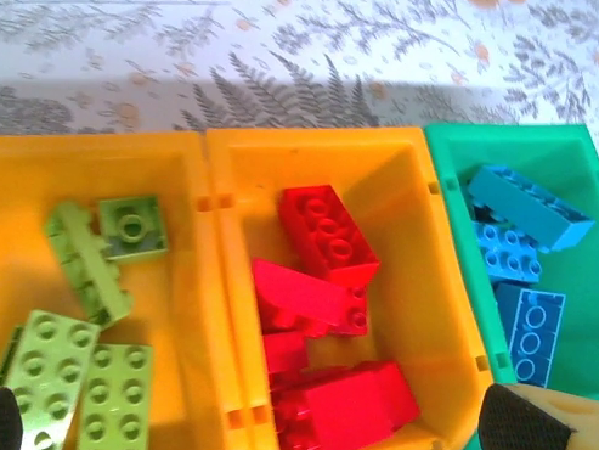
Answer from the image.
Operator: Width of the red lego seen at (328, 241) please. Measure in millimetres. Roughly is fine. Return JSON.
Robot: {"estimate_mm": 37}
Operator: Looking at this photo, what's the depth of the blue lego seen at (518, 201)? Measure in millimetres. Roughly is fine. Return JSON.
Robot: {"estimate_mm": 279}
